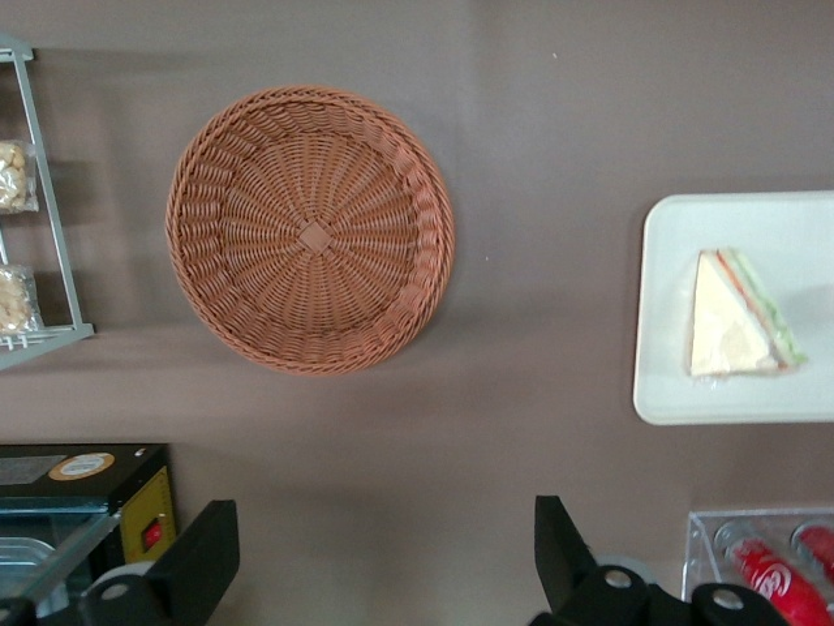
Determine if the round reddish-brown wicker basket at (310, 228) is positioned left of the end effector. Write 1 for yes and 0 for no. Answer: 1
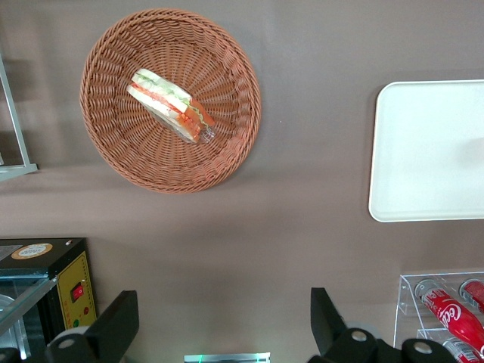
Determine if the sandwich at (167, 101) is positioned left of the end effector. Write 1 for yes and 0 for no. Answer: 1
